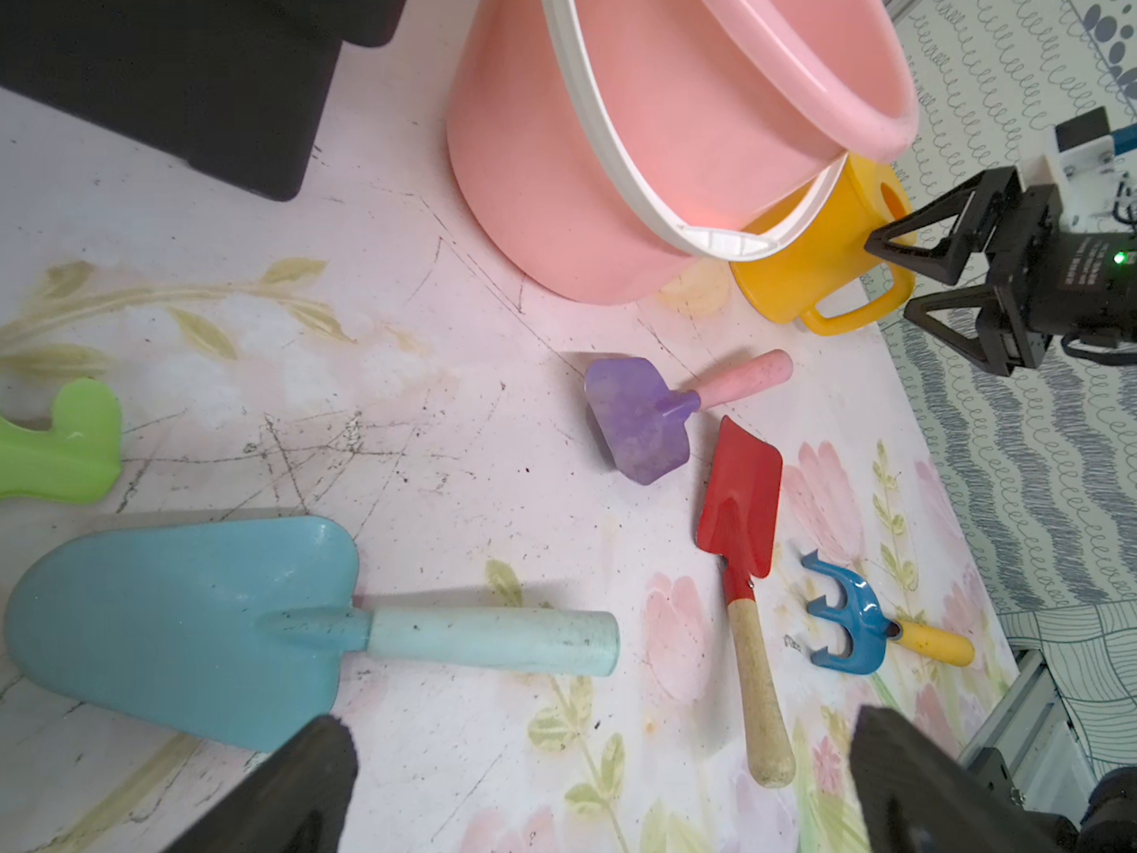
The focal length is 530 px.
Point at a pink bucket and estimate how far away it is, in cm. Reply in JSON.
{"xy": [747, 79], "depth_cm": 19.7}
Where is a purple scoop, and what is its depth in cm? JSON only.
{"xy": [641, 411], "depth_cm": 33.4}
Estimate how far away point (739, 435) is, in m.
0.375
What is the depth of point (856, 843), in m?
0.330
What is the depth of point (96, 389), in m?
0.157
